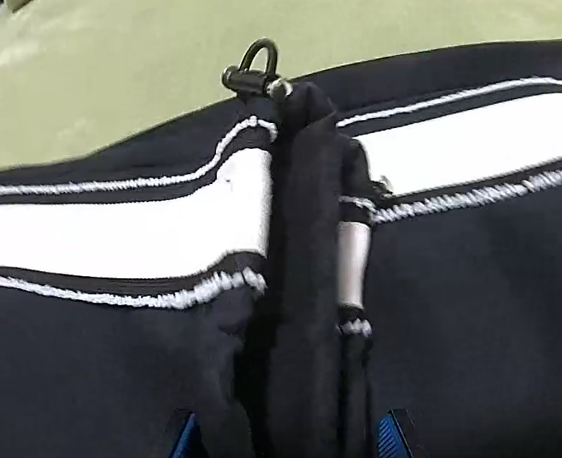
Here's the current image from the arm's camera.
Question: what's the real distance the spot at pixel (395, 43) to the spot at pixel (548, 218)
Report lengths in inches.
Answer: 5.1 in

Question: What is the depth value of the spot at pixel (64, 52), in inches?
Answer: 13.9 in

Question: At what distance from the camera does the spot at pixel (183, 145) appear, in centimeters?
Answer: 16.3 cm

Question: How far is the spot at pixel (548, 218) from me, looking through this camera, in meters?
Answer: 0.116 m

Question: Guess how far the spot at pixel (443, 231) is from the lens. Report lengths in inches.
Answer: 4.9 in

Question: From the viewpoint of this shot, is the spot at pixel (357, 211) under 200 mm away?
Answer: yes

